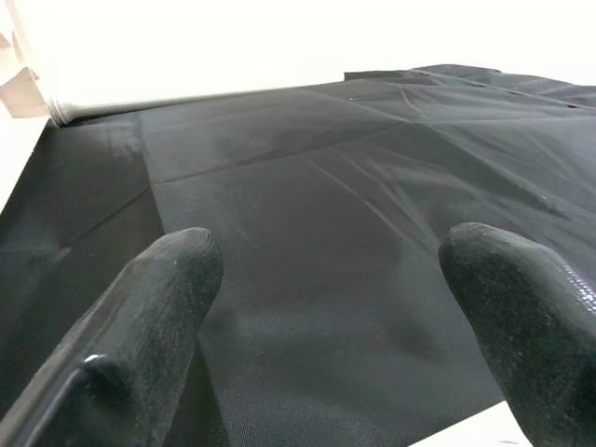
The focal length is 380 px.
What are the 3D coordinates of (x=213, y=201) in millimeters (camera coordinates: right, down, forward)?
(-63, -16, 272)

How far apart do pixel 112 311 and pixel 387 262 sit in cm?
16.9

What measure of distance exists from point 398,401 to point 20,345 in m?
0.16

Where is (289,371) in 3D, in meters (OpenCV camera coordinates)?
(-0.005, 0.060, 0.152)

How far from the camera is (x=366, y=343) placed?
16.2cm

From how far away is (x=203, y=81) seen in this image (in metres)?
0.53

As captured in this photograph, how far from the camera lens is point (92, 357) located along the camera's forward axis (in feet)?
0.18

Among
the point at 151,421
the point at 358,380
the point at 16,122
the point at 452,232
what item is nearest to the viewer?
the point at 151,421

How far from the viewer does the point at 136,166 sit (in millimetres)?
327

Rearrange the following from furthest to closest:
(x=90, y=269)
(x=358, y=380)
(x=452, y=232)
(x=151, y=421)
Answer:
1. (x=90, y=269)
2. (x=358, y=380)
3. (x=452, y=232)
4. (x=151, y=421)

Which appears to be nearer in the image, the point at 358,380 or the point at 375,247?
the point at 358,380

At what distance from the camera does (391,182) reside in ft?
0.96

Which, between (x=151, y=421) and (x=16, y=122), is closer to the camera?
(x=151, y=421)

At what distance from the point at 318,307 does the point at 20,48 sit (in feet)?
1.41

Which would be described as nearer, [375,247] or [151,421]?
[151,421]

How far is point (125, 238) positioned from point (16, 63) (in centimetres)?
27.5

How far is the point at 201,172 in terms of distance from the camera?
0.31m

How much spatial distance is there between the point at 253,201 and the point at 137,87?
330mm

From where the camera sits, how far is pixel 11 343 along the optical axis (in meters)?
0.17

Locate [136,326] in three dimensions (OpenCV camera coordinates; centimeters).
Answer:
(-2.7, 1.7, 6.1)

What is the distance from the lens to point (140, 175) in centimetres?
31.2

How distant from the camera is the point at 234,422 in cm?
13.4

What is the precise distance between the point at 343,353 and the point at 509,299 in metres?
0.10
